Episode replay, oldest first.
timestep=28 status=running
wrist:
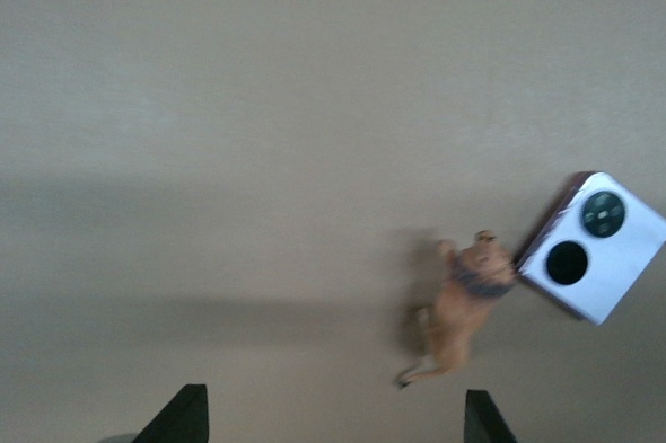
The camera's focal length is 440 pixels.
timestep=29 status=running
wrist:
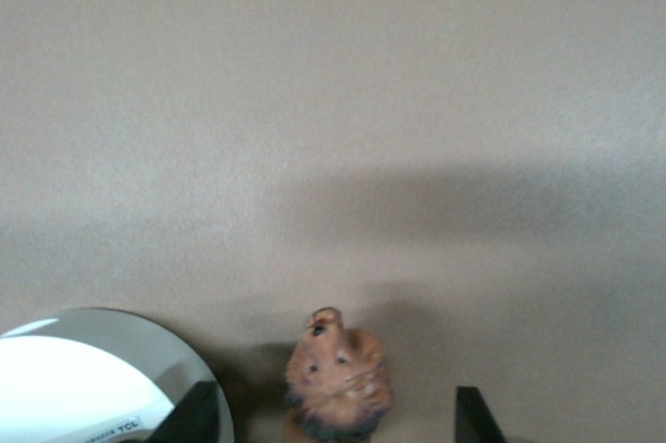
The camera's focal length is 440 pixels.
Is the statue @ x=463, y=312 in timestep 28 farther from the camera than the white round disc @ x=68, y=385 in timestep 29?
yes
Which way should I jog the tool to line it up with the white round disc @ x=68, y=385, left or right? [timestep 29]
left
